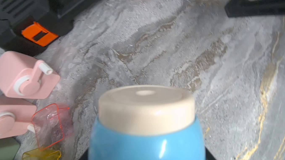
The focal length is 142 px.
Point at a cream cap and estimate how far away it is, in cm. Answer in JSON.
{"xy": [146, 110], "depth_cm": 5.7}
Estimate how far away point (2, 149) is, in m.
0.248
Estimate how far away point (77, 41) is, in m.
0.303
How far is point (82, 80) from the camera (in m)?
0.279
